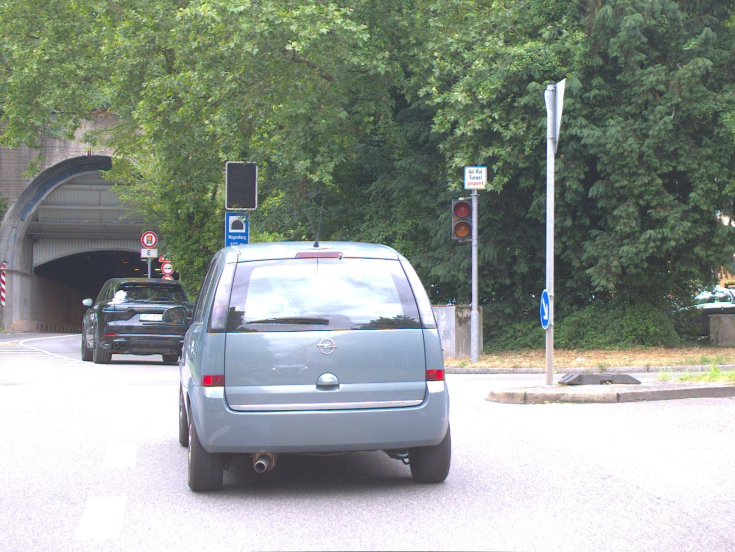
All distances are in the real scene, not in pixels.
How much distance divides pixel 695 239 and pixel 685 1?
4.89m

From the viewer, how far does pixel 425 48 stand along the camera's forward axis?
34996 millimetres

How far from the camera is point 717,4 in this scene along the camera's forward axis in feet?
92.5

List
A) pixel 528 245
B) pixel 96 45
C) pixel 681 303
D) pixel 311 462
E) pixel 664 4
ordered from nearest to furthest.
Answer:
pixel 311 462 → pixel 664 4 → pixel 528 245 → pixel 681 303 → pixel 96 45

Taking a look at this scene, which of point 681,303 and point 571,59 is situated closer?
point 571,59

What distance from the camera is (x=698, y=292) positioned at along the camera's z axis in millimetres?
33874

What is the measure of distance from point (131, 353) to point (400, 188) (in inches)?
282

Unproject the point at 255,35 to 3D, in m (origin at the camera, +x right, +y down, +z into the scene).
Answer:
(-2.13, -4.54, 29.97)

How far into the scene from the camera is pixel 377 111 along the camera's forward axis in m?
31.3

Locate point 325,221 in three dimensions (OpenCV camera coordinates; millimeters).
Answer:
(-939, -1207, 34858)

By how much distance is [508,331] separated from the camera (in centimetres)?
3145

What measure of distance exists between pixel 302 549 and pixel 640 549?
1766 millimetres

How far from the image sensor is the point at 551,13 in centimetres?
2951

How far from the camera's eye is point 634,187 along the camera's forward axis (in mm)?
27599

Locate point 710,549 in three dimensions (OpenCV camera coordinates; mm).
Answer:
(1783, 1409, 8175)

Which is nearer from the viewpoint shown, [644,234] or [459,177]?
[644,234]

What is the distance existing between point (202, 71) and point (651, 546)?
31459 mm

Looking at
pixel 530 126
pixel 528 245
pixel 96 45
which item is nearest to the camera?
pixel 530 126

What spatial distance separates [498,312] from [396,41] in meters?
5.72

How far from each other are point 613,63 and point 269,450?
1977 cm

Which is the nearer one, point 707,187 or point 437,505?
point 437,505

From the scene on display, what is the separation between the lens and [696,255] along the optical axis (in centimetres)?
2851

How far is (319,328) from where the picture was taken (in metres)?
9.70
